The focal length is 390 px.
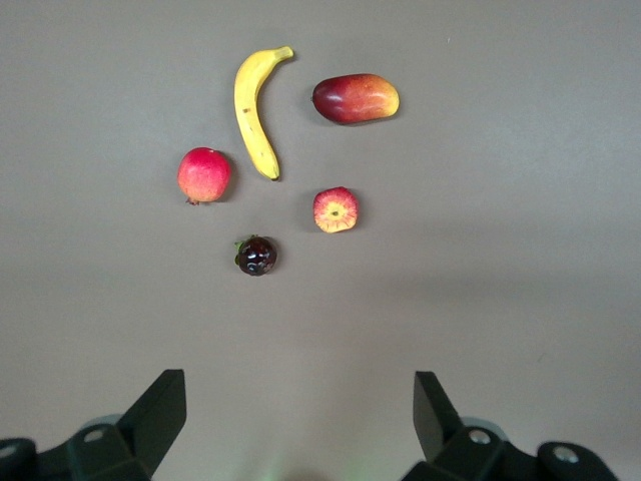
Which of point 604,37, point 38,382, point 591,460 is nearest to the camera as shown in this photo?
point 591,460

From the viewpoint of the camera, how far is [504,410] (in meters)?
0.669

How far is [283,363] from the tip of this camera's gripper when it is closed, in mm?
528

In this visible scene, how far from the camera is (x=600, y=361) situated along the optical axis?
64.5 cm

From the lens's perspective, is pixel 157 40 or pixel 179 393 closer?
pixel 179 393

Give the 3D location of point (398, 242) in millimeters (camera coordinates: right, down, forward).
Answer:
(119, -4, 621)

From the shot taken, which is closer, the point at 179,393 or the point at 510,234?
the point at 179,393

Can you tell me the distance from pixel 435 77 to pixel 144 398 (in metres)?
0.580

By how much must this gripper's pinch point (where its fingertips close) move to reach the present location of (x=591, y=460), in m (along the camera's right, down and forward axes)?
(0.076, -0.009, -0.070)

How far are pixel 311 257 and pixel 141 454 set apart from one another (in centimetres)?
52.0

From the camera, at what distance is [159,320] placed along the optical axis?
664mm

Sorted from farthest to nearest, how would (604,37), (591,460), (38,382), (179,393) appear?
1. (38,382)
2. (604,37)
3. (179,393)
4. (591,460)

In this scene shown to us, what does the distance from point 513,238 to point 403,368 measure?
0.918 ft

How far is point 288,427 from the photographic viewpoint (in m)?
0.693

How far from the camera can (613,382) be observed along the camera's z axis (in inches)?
25.64

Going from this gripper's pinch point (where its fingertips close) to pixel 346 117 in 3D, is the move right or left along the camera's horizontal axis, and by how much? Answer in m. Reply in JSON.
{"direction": "right", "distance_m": 0.042}

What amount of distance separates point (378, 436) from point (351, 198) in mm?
433

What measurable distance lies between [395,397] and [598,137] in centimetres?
52.4

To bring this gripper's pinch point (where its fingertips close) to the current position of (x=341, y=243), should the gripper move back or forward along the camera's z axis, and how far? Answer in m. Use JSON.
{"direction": "forward", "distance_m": 0.461}

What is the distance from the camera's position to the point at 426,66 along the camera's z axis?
0.569 m

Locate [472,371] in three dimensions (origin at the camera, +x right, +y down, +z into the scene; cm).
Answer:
(25.3, 21.5, 65.8)

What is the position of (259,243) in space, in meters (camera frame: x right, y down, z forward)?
(-0.097, -0.003, 0.595)

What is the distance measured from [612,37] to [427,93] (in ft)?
0.885

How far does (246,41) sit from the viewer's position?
0.572m

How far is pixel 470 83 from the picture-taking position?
57.1cm

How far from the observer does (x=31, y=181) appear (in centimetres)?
62.5

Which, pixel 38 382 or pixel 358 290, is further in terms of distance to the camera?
pixel 38 382
